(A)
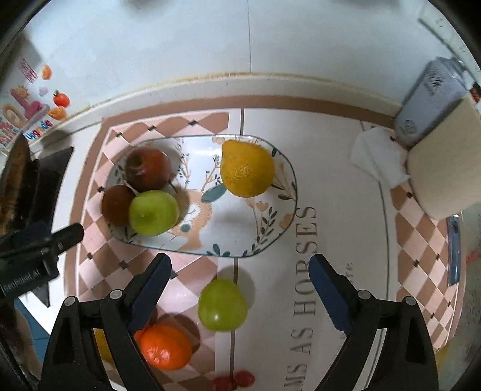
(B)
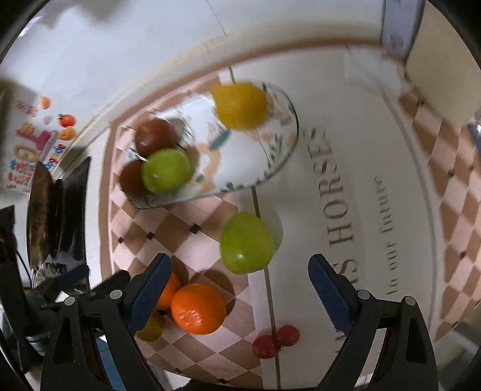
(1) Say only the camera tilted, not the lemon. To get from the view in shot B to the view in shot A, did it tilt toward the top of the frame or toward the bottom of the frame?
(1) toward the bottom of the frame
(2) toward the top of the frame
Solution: 2
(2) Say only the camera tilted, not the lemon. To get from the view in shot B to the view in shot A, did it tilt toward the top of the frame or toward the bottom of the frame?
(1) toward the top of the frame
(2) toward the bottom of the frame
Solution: 1
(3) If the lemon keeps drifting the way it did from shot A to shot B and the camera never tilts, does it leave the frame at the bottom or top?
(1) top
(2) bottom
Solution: 1
